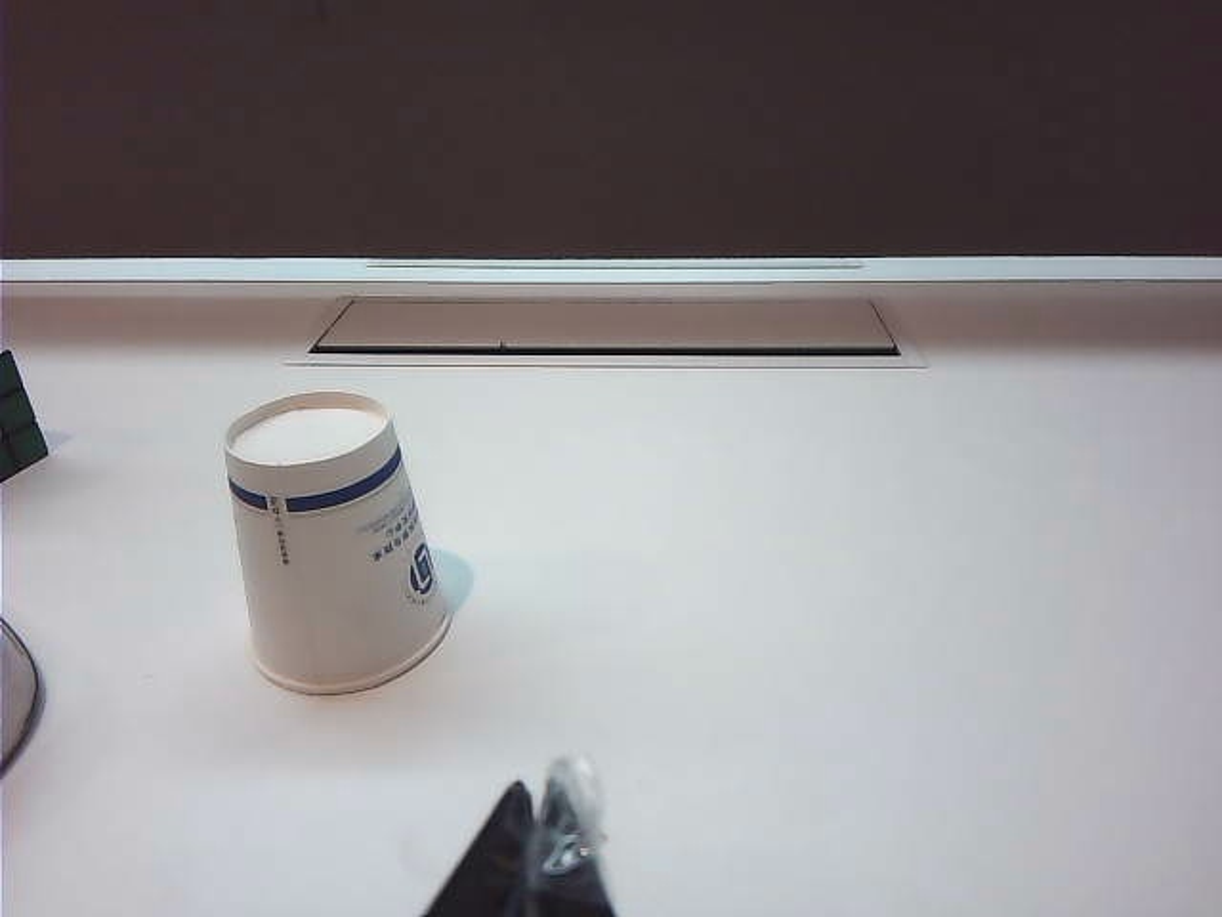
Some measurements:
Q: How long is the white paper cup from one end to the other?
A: Around 0.10 m
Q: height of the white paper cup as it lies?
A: Around 0.09 m
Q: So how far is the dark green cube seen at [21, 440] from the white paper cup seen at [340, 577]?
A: Around 0.25 m
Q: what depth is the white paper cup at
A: Around 0.29 m
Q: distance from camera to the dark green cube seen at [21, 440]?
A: Around 0.43 m
